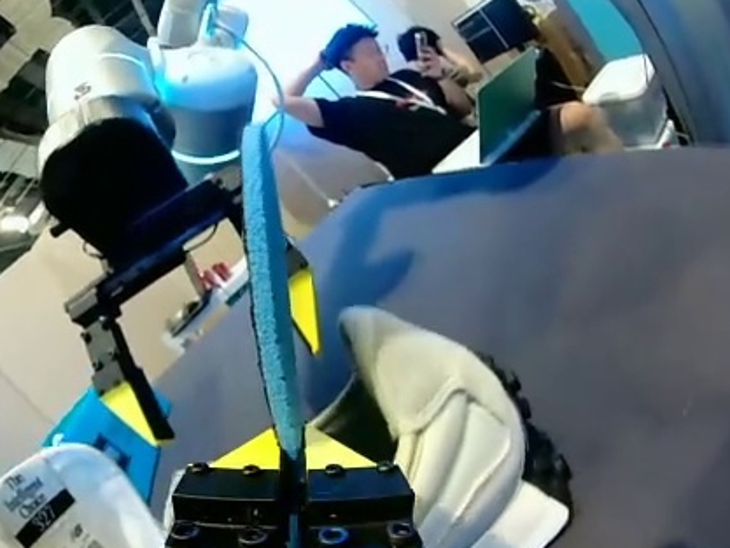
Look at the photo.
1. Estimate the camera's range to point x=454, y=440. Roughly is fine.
Its depth is about 10cm.
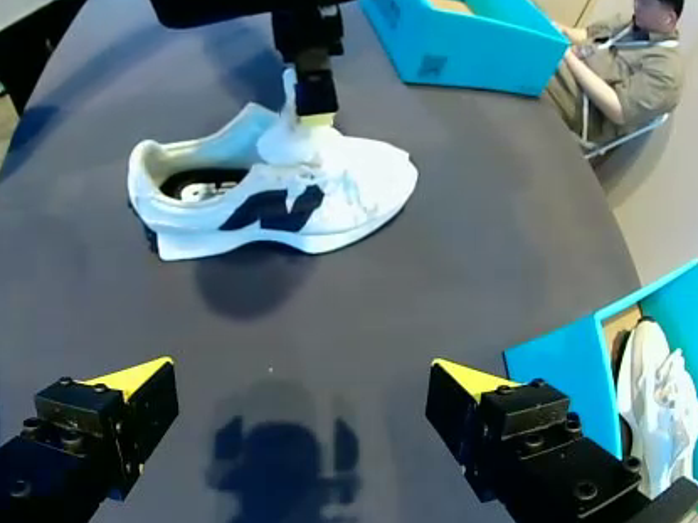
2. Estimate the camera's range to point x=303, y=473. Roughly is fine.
Its depth is about 28cm.
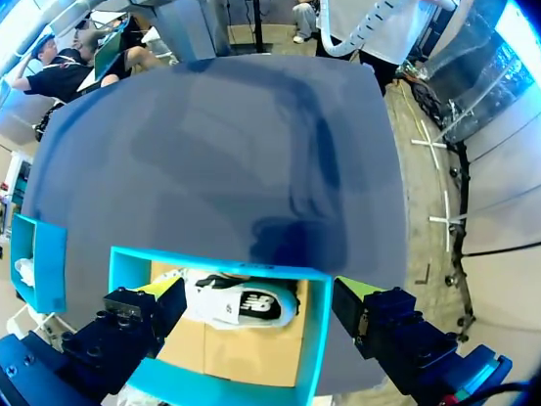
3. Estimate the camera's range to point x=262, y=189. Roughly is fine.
Its depth is about 45cm.
